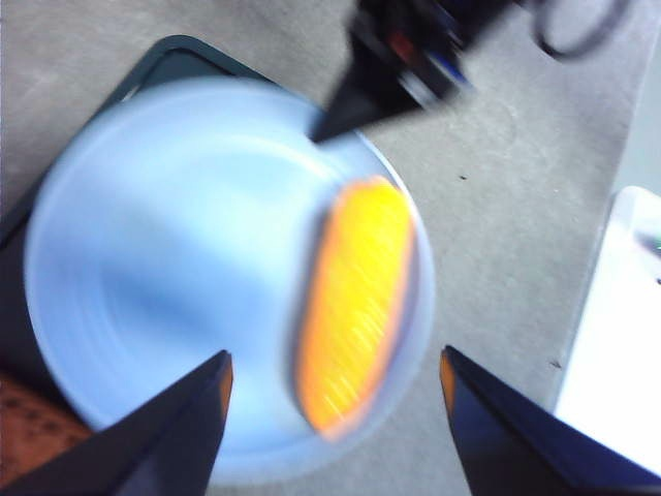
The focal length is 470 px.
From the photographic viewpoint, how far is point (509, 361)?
13.88 inches

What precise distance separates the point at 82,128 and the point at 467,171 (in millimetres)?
302

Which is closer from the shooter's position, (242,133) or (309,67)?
(242,133)

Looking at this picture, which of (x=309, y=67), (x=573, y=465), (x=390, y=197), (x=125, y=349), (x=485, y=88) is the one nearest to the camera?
(x=573, y=465)

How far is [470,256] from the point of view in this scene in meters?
0.375

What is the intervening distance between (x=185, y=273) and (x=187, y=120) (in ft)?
0.266

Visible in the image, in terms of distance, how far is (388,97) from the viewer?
24.5 centimetres

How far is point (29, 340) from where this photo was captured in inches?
10.93

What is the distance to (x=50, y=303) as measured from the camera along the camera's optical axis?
0.214 m

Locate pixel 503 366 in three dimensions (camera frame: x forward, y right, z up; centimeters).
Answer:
(35.1, 12.3, -8.8)

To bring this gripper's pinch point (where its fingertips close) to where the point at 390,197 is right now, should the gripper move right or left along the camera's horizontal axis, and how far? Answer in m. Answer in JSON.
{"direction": "right", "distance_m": 0.028}

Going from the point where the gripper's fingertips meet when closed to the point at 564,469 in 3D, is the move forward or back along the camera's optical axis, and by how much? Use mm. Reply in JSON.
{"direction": "back", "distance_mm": 53}

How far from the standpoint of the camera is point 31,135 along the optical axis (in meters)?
0.332

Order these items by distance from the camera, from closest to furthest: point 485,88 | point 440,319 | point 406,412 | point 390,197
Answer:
point 390,197
point 406,412
point 440,319
point 485,88

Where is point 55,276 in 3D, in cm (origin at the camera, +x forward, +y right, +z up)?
(21.6, -13.0, -1.3)

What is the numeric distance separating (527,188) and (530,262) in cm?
6.8

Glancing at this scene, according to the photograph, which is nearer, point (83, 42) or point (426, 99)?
point (426, 99)

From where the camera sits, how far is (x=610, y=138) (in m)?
0.444

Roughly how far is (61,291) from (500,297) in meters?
0.297

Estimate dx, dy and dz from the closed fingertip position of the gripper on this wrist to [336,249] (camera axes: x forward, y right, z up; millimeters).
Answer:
(121, -2, 29)

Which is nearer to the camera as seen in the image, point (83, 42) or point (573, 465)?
point (573, 465)

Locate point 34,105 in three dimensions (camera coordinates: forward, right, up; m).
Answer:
(0.340, -0.219, 0.103)

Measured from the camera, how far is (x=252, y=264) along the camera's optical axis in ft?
0.853

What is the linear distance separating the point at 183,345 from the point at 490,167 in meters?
0.295

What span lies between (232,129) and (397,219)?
0.103 metres

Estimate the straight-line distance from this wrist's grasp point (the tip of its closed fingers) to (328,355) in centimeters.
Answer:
11.5

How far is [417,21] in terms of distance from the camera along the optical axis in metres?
0.223
